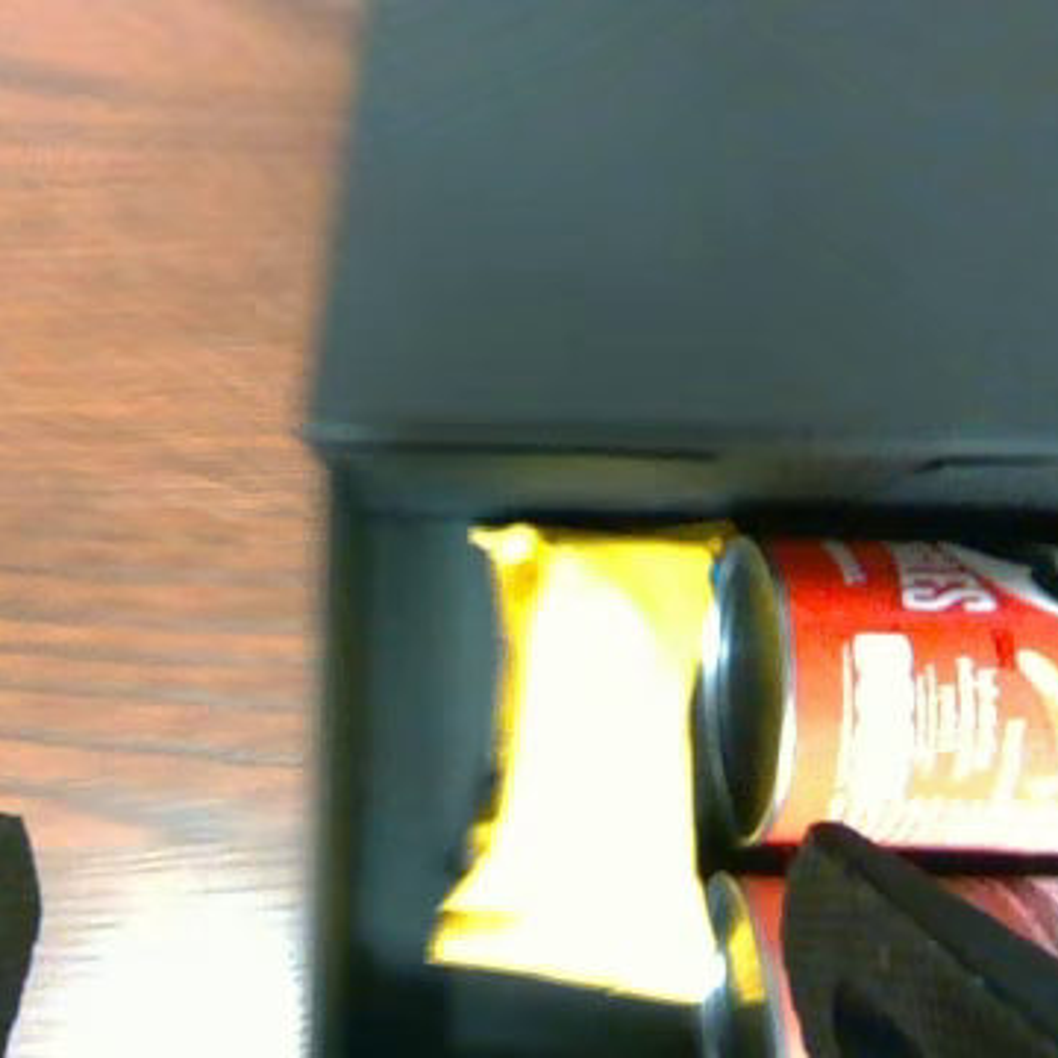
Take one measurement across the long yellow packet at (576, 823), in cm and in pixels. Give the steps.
Real size: about 10.6 cm
Edge pixels: (572, 983), (584, 534)
Apparent size = sqrt((584 - 572)^2 + (983 - 534)^2) = 449 px
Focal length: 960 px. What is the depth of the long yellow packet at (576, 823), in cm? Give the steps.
Depth = focal length * real size / apparent size = 960 * 10.6 / 449 = 22.7 cm
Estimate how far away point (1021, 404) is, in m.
0.177
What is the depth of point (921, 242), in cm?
20.3
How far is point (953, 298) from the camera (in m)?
0.193
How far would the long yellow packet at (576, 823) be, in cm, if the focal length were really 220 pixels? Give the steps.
Depth = focal length * real size / apparent size = 220 * 10.6 / 449 = 5.2 cm
